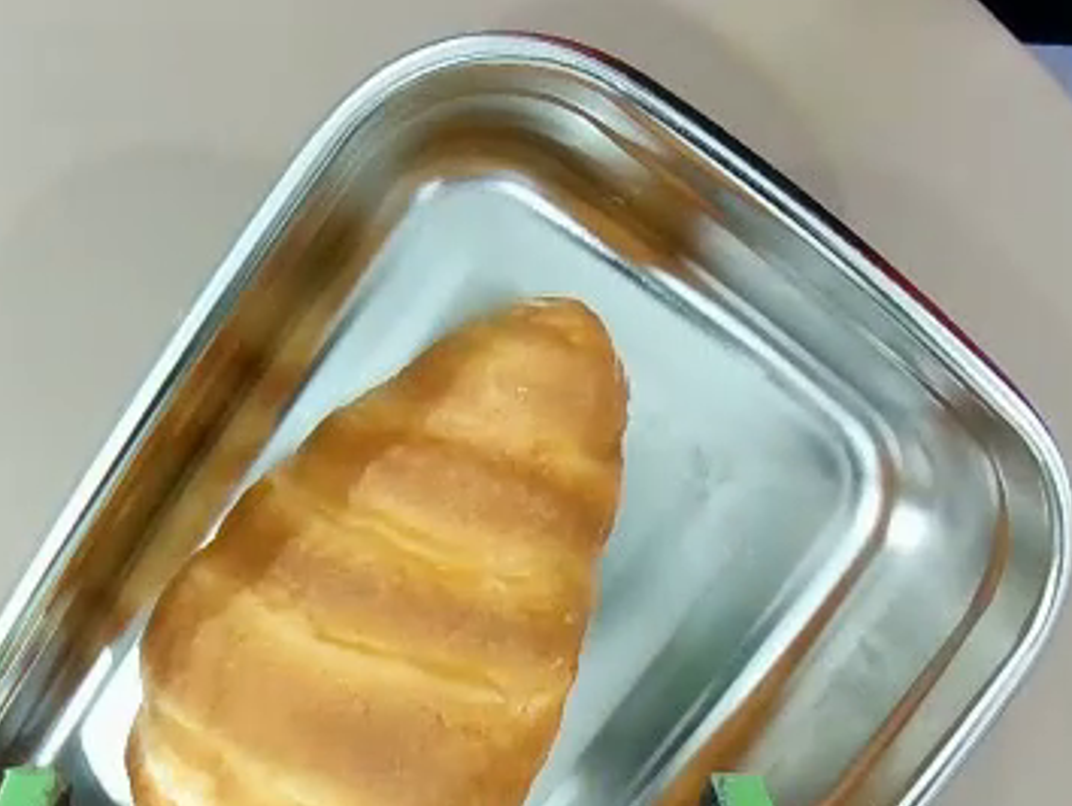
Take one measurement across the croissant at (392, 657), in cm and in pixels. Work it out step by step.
True size: about 6.4 cm
Endpoints: (236, 502), (526, 791)
Size in pixels = sqrt((526 - 236)^2 + (791 - 502)^2) = 409 px
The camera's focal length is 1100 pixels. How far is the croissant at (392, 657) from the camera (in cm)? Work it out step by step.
Depth = focal length * true size / size in pixels = 1100 * 6.4 / 409 = 17.2 cm
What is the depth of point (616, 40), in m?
0.18
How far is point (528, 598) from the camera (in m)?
0.16
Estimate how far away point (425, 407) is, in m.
0.17
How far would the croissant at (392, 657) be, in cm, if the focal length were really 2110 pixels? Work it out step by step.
Depth = focal length * true size / size in pixels = 2110 * 6.4 / 409 = 33.0 cm
